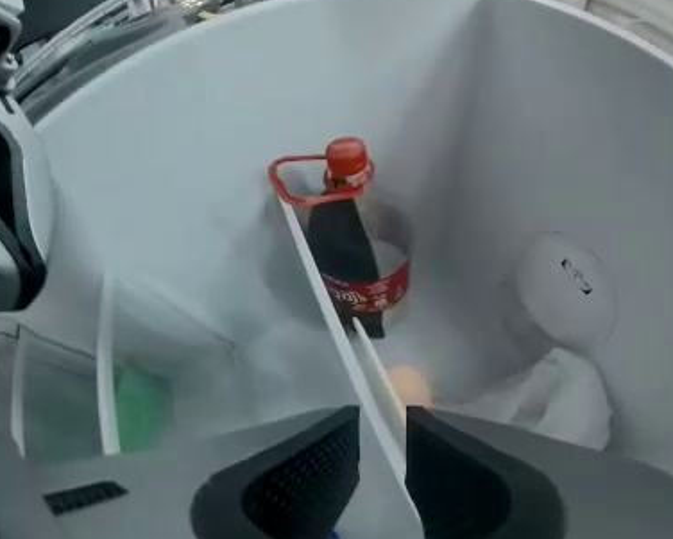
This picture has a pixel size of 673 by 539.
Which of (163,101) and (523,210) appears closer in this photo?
(163,101)

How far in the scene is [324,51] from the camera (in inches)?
7.06

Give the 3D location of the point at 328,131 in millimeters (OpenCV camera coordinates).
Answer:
(-10, -127, 238)

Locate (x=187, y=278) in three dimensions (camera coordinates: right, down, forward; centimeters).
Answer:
(-18.1, 1.0, 31.6)

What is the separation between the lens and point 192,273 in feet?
1.026

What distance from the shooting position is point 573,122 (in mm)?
153

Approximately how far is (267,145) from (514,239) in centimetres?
28.4

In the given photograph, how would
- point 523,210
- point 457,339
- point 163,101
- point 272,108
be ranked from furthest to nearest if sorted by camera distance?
point 457,339, point 523,210, point 272,108, point 163,101

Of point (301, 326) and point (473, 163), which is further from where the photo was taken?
point (301, 326)

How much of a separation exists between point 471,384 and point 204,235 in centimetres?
39.9

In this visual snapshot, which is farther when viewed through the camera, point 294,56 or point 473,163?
point 473,163

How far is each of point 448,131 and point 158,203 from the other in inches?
12.13

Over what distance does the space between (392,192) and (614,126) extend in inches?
9.62

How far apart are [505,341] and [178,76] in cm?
47.3

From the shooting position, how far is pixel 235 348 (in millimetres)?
482

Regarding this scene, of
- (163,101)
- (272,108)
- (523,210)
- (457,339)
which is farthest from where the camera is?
(457,339)

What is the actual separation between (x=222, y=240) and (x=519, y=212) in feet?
1.082

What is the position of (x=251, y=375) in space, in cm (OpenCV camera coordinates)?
(-15.3, 18.3, 45.6)

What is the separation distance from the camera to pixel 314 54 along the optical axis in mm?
179

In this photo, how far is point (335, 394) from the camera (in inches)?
16.29

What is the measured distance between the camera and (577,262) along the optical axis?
19.6 centimetres

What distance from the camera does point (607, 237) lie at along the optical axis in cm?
15.8

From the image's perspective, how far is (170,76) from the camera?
0.516 feet
